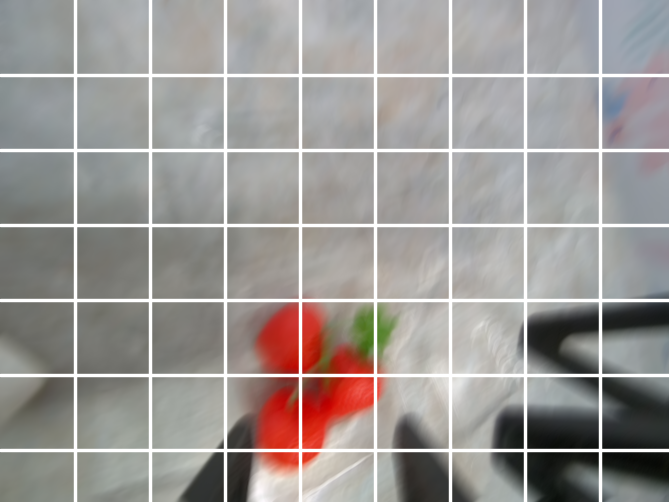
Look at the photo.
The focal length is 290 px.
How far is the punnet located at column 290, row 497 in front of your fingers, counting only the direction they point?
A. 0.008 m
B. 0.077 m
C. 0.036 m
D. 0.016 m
C
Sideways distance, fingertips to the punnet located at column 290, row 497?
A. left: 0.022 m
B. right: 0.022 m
A
